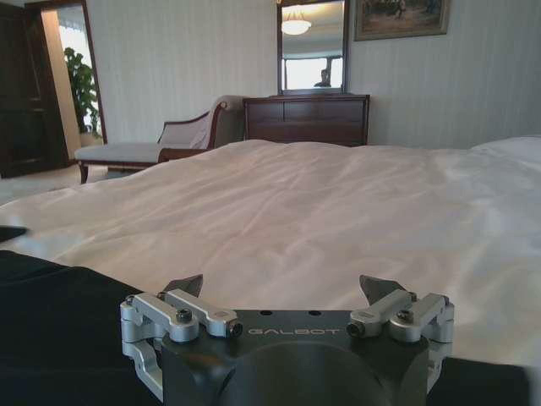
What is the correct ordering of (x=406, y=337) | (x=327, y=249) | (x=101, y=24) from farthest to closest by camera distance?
(x=101, y=24)
(x=327, y=249)
(x=406, y=337)

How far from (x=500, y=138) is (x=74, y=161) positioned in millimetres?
5179

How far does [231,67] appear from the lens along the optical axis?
355.9 centimetres

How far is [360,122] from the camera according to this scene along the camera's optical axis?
288.6 centimetres

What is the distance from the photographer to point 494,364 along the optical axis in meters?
0.25

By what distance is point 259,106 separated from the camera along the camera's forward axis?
311.2 centimetres

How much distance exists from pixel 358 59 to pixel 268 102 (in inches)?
38.93

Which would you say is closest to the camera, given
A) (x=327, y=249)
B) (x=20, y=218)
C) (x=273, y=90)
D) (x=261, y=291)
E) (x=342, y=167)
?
(x=261, y=291)

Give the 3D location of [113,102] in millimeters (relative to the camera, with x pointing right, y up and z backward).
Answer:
(-1898, 1287, -4092)

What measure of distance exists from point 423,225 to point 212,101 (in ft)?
11.56

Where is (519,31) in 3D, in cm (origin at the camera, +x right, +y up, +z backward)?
(212.2, 146.8, -276.5)

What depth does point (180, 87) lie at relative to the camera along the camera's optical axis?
3.79 meters

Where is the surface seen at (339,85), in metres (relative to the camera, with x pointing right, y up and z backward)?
(0.722, 1.205, -3.281)

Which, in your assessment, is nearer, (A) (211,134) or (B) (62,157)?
(A) (211,134)

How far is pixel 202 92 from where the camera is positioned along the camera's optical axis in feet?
12.24

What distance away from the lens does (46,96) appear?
165.52 inches

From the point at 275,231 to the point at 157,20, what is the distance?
395.6 cm

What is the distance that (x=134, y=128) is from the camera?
13.486 ft

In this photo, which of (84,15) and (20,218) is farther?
(84,15)

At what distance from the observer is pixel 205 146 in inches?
122.33

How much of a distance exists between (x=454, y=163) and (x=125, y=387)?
1021 millimetres

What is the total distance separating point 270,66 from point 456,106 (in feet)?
6.03
